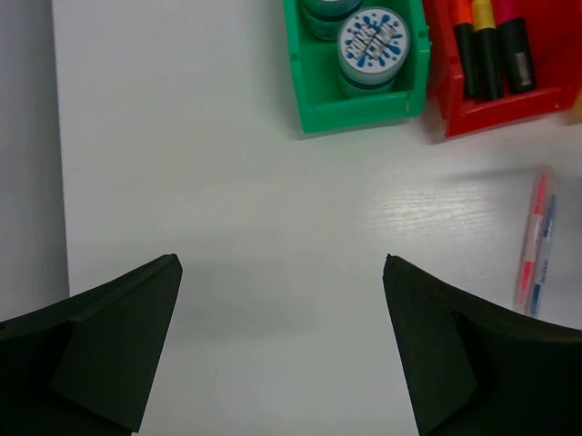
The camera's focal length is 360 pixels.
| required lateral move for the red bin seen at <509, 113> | right |
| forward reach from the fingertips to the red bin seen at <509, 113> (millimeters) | 211 |
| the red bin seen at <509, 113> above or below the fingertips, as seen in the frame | above |
